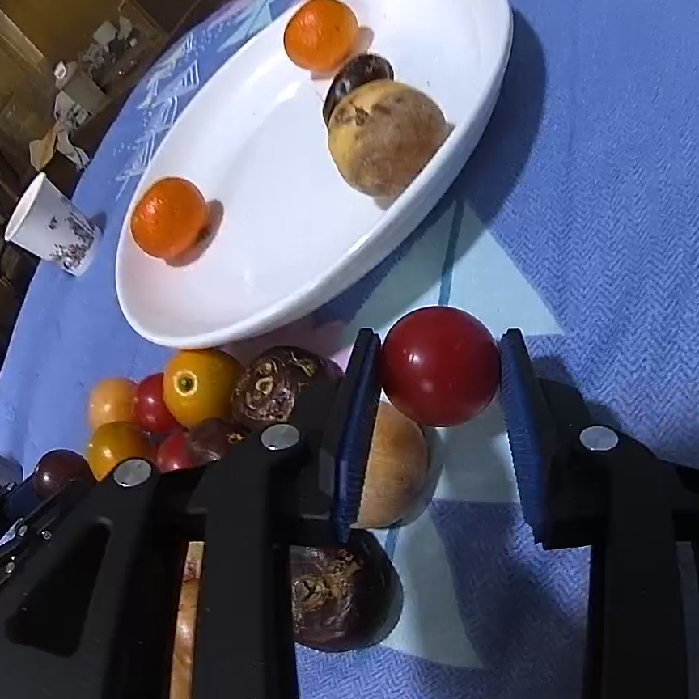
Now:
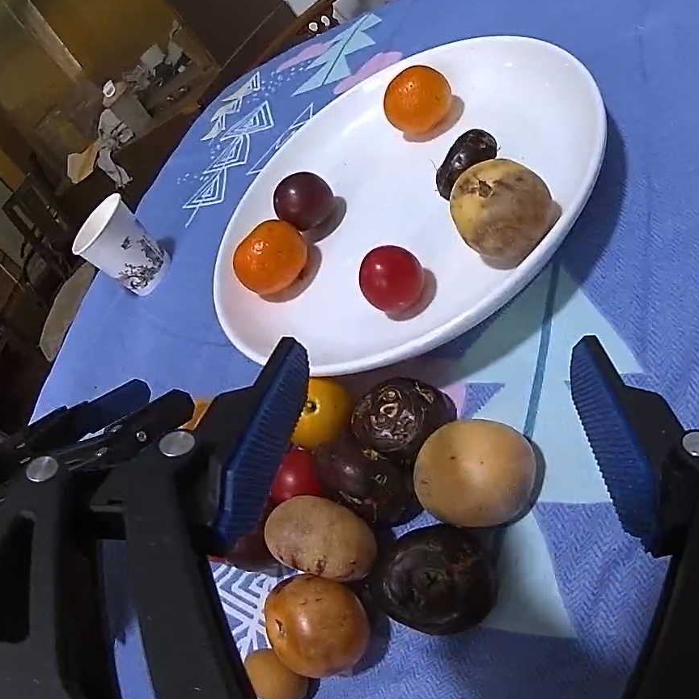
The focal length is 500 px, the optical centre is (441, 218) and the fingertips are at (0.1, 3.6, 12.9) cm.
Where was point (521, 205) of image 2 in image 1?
[400, 131]
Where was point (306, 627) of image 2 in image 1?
[186, 634]
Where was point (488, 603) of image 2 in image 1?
[380, 618]
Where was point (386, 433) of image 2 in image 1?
[261, 413]
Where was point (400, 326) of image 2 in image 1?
[285, 284]
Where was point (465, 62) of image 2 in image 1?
out of view
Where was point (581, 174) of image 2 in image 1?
[479, 90]
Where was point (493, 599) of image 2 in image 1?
[387, 613]
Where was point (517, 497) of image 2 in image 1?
[404, 493]
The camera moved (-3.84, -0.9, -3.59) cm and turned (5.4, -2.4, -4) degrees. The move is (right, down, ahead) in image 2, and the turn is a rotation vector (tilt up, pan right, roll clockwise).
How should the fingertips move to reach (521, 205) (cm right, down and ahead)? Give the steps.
Same point in image 1: (400, 131)
Lens distortion: small
Corrected for the turn = (400, 131) rotated by (-5.4, 2.4, 4) degrees = (426, 177)
Disparity in x = 426 - 521 = -95 px
Pixels from centre = 426 - 441 = -15 px
Depth = (focal length * move right - pixels from centre * move ahead) / disparity = (500 * (-3.84) - (-15) * (-3.59)) / (-95) = (-1920 - 53.85) / (-95) = -1973.85 / (-95) = 20.8 cm
Right of the camera = (x - centre x) * depth / focal length = (521 - 441) * 20.8 / 500 = 3.3 cm
Down from the camera = (y - centre y) * depth / focal length = (205 - 218) * 20.8 / 500 = -0.5 cm
From the fingertips = (right, down, depth) - fingertips = (3.3, -0.5, 20.8) - (0.1, 3.6, 12.9) = (3.2, -4.1, 7.9) cm
Is that point where the fingertips would close? no
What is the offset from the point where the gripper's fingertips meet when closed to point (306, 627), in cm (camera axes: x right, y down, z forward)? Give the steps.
Same point in image 1: (186, 634)
Lens distortion: too large to triangulate
Depth ~ 12.5 cm
Right of the camera ~ -4.7 cm
Down from the camera ~ 14.2 cm
From the fingertips = (right, down, depth) - fingertips = (-4.7, 14.2, 12.5) - (0.1, 3.6, 12.9) = (-4.8, 10.6, -0.4) cm
Is that point where the fingertips would close? no
